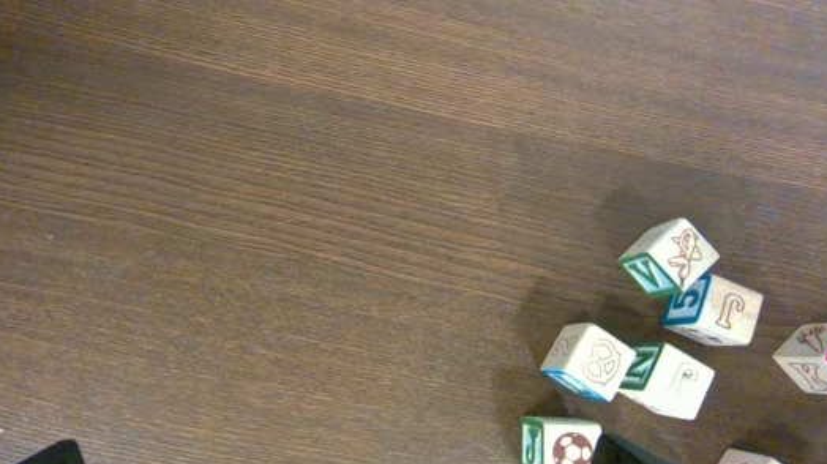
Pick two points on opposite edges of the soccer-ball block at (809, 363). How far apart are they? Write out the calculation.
Physical size ≈ 3.9 cm
Opposite edges: (809, 324), (809, 392)
Size in pixels = 392 − 324 = 68 px
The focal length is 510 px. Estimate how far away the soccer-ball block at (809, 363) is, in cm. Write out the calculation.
Distance = focal length × physical size / size in pixels = 510 × 3.9 / 68 = 29.2 cm
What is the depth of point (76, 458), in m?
0.09
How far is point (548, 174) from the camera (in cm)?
31.3
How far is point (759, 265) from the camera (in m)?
0.31
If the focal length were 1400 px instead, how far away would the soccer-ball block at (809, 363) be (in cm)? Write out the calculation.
Distance = focal length × physical size / size in pixels = 1400 × 3.9 / 68 = 80.3 cm
